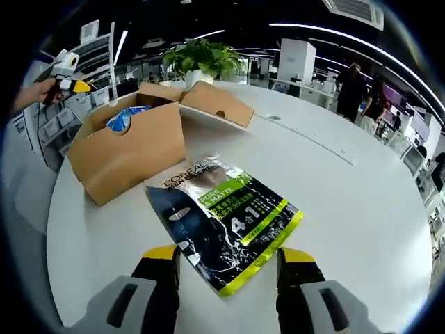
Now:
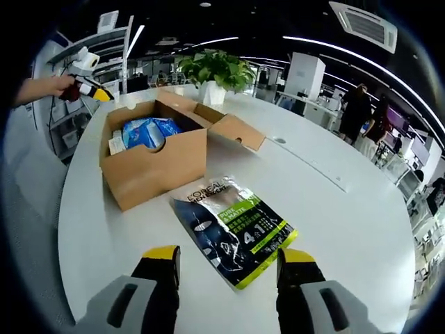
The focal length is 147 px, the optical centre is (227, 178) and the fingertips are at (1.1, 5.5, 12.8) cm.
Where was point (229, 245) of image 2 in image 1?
[212, 236]
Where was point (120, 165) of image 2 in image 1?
[86, 153]
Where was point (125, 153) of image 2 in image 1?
[89, 139]
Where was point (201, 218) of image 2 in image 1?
[179, 205]
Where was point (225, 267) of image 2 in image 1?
[206, 266]
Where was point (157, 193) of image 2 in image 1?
[133, 183]
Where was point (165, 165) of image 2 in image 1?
[135, 148]
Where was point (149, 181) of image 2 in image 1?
[121, 169]
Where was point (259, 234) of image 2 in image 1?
[252, 219]
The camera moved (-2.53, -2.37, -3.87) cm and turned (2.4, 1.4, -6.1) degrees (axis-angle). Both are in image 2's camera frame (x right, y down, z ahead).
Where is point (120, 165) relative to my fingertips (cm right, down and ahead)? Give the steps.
Same point in image 1: (86, 153)
Lens distortion: too large to triangulate
Depth ≈ 13.9 cm
Right of the camera ≈ -12.6 cm
Down from the camera ≈ -1.5 cm
From the fingertips = (right, down, depth) - fingertips = (-12.6, -1.5, 13.9) - (1.1, 5.5, 12.8) = (-13.7, -7.0, 1.1) cm
If I closed now, would that point be between the fingertips? no
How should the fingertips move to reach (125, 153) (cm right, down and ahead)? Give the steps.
Same point in image 1: (89, 139)
Lens distortion: too large to triangulate
Depth ≈ 13.6 cm
Right of the camera ≈ -11.6 cm
Down from the camera ≈ -2.9 cm
From the fingertips = (right, down, depth) - fingertips = (-11.6, -2.9, 13.6) - (1.1, 5.5, 12.8) = (-12.7, -8.4, 0.8) cm
If I closed now, would that point be between the fingertips? no
